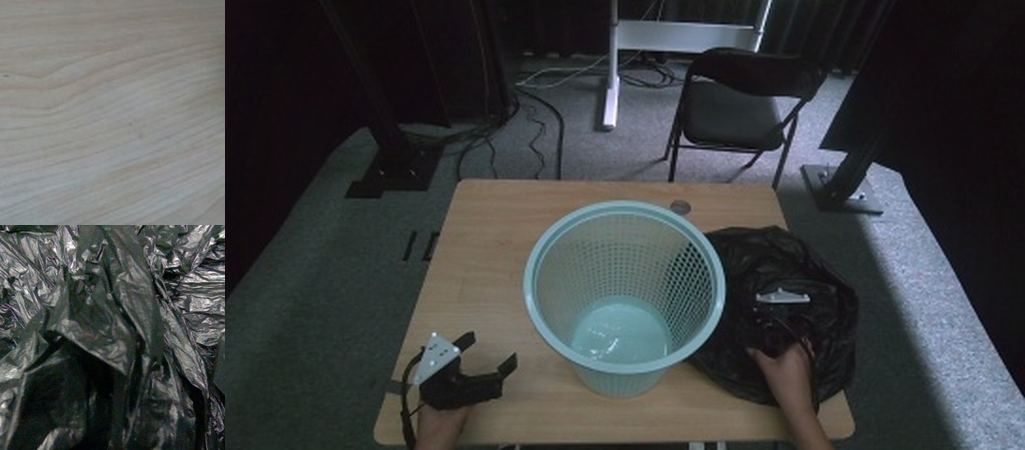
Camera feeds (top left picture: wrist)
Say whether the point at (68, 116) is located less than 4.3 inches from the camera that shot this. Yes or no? no
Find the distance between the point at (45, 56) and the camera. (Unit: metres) approximately 0.236 metres
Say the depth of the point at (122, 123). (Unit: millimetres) approximately 208 millimetres
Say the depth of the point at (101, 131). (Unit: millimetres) approximately 202 millimetres
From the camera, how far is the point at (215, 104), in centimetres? approximately 23.0 centimetres
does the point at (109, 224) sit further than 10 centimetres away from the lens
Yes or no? yes
